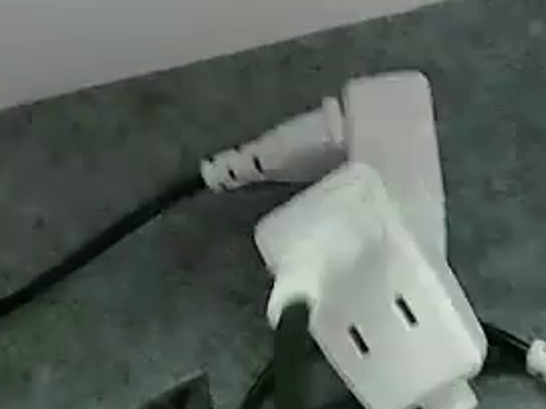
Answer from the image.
What's the distance to the white outlet socket @ column 389, row 315 from the camera position in cm? Just the number.
17.8

How distant is the white outlet socket @ column 389, row 315 from the spot at column 520, row 281 in cm? Just the number.
6.3

Camera-wise, the spot at column 115, row 73 or the spot at column 287, row 138, which is closer?
spot at column 287, row 138

